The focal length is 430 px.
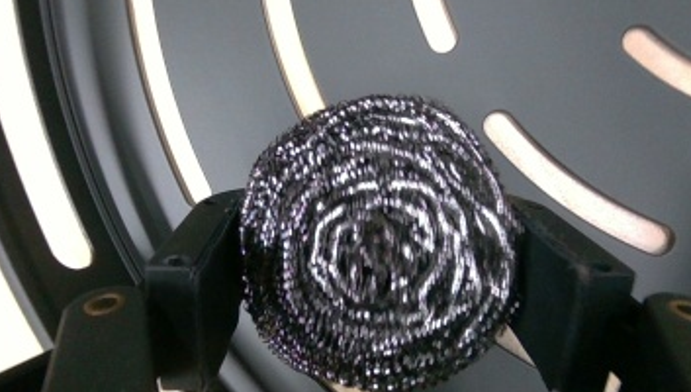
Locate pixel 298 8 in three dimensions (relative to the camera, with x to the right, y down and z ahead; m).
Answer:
(-0.013, -0.053, 0.119)

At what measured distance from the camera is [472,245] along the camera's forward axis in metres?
0.065

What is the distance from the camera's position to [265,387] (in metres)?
0.124

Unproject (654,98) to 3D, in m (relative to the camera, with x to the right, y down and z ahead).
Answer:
(0.080, -0.025, 0.113)

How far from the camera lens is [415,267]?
6.4cm

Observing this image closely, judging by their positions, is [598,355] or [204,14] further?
[204,14]

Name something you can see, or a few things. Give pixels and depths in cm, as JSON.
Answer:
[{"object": "round steel wool scourer", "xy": [380, 247], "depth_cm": 6.5}, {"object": "dark quarter-round tray", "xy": [545, 34], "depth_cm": 11.4}]

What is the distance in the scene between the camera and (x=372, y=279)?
65 millimetres

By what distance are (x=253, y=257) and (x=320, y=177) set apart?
0.059ft

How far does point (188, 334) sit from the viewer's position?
65 mm

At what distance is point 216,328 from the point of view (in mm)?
72

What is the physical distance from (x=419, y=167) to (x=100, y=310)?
0.054 meters

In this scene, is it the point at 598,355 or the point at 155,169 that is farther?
the point at 155,169

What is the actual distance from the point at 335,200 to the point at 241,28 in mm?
77

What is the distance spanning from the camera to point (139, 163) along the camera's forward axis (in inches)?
4.84

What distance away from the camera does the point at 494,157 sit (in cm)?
11.6

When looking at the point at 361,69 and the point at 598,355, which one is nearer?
the point at 598,355

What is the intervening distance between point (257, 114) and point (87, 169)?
54 mm
